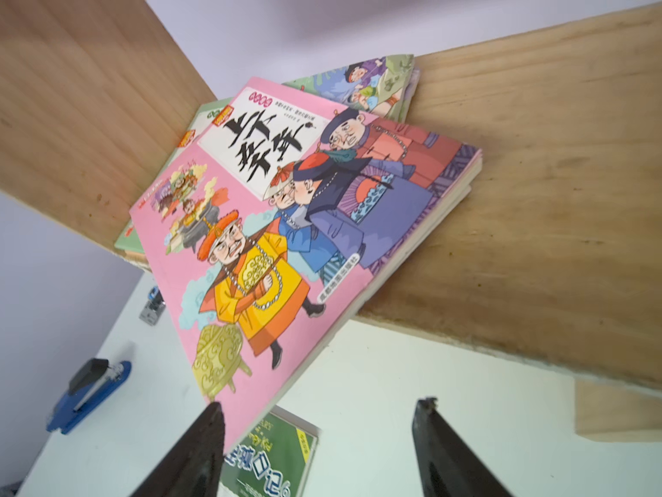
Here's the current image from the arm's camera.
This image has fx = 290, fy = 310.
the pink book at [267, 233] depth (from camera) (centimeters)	16.9
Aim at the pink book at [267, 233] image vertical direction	up
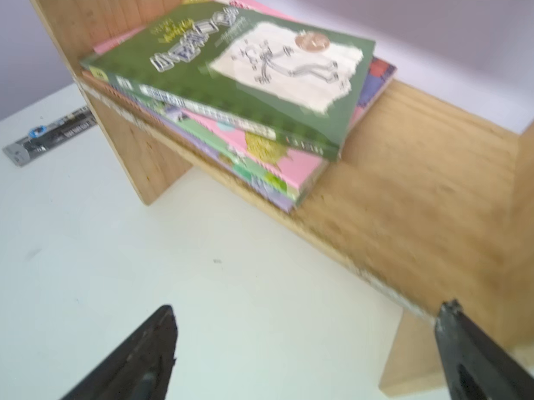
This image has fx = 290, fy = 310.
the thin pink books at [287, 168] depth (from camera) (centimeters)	19.2
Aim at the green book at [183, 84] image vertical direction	up
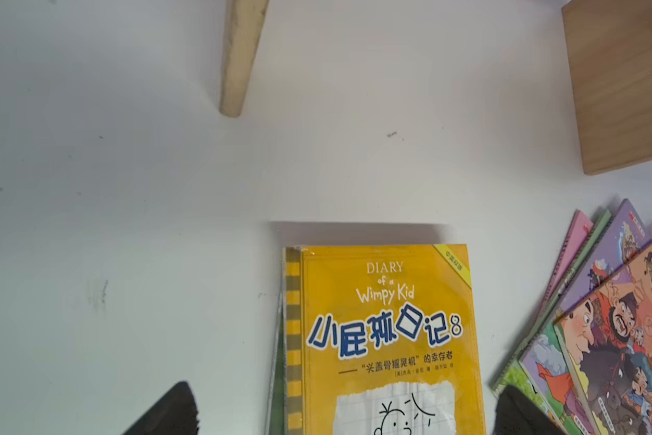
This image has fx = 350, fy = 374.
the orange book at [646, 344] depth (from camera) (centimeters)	36.1
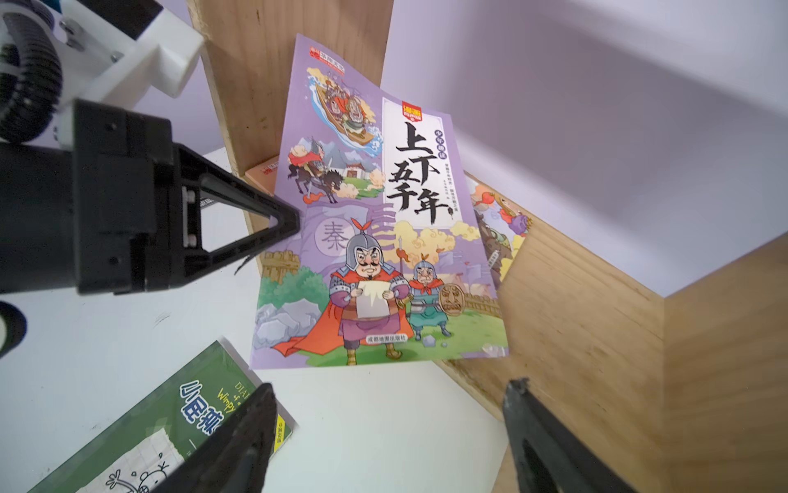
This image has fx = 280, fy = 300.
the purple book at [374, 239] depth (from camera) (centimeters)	21.0
